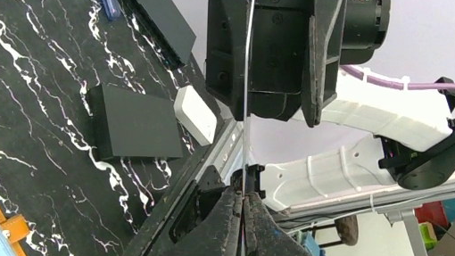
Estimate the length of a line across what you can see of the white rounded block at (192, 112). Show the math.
Real size ~ 11.4 cm
Opposite edges: (177, 93), (213, 139)
Apparent size = sqrt((213 - 177)**2 + (139 - 93)**2) = 58 px
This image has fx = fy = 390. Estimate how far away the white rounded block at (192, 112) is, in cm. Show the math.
Depth = focal length * real size / apparent size = 390 * 11.4 / 58 = 76.7 cm
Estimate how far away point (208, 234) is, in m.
0.095
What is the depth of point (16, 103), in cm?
42.1
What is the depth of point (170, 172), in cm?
64.8
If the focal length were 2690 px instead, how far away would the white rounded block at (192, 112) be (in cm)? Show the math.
Depth = focal length * real size / apparent size = 2690 * 11.4 / 58 = 528.7 cm
